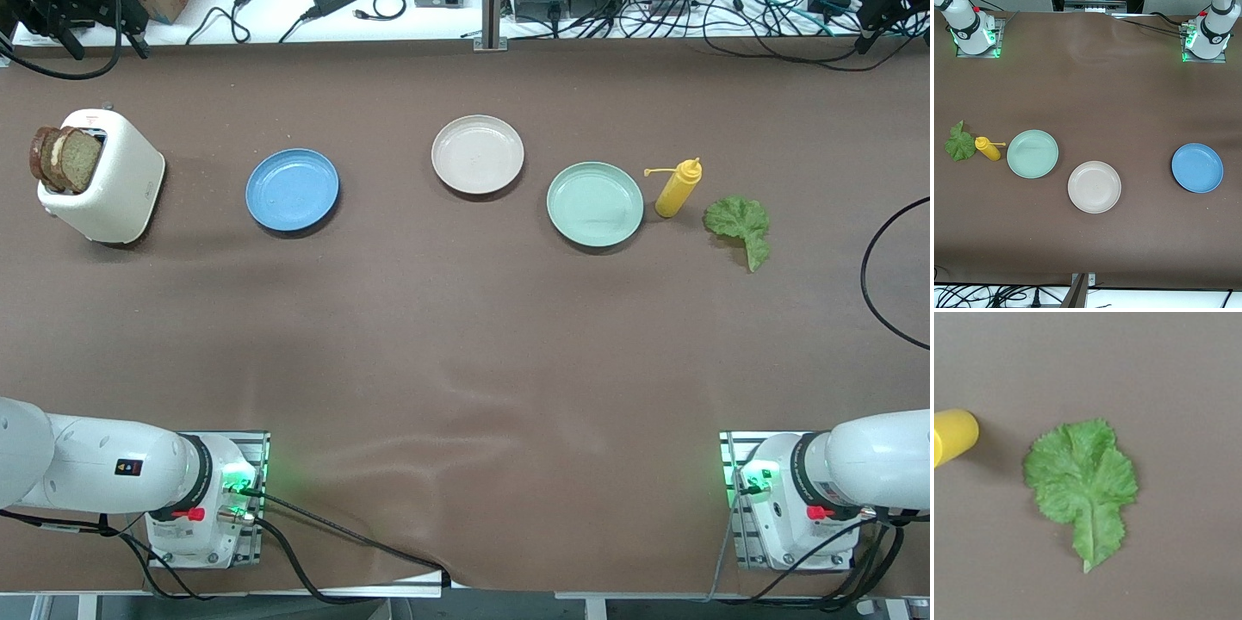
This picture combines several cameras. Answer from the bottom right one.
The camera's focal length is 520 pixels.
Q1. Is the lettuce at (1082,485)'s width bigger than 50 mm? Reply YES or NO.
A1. YES

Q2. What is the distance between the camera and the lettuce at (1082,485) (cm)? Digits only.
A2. 57.5

